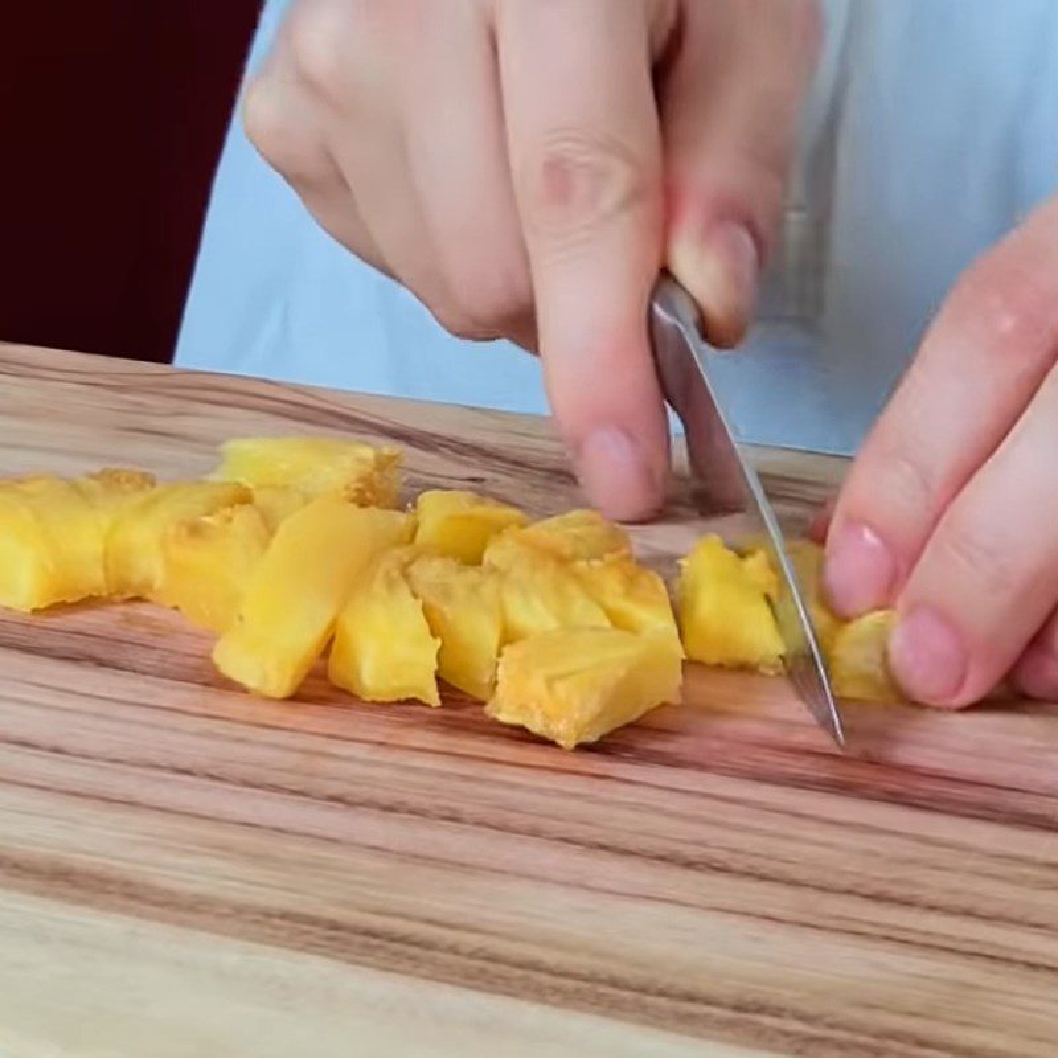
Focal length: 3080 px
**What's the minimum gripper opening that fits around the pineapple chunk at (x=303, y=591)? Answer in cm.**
1.4 centimetres.

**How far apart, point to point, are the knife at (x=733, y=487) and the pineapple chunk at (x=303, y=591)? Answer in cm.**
8.5 centimetres.

